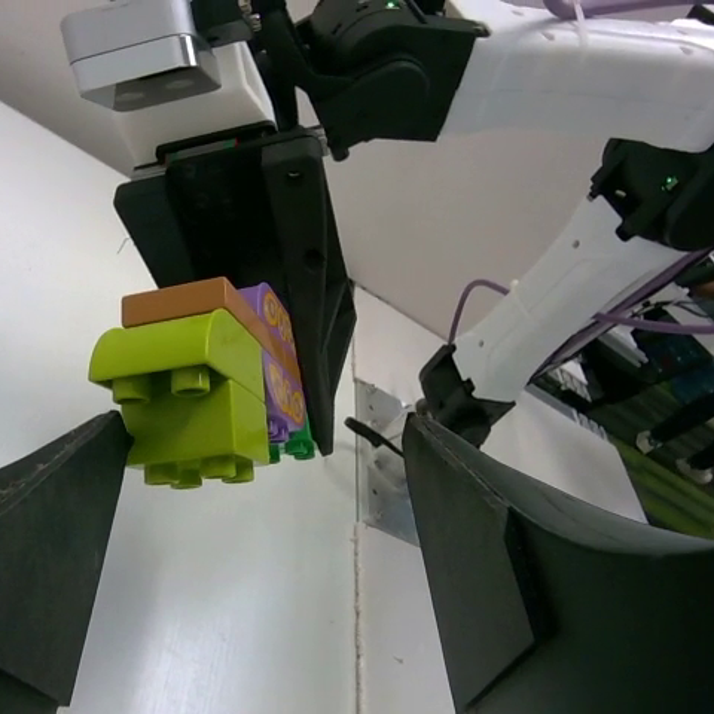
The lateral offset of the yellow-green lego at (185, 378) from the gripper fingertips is 2 centimeters to the left.
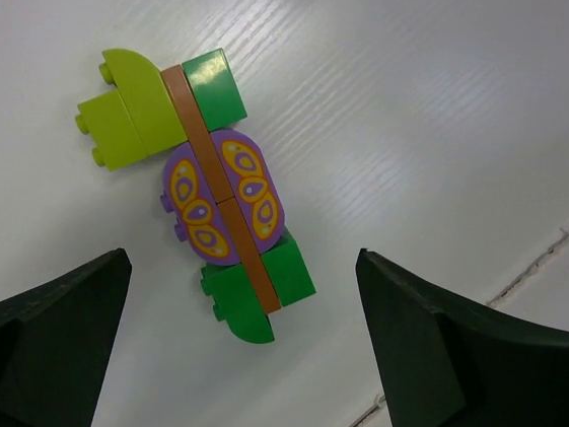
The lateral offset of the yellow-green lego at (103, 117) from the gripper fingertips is 6 centimeters to the left.
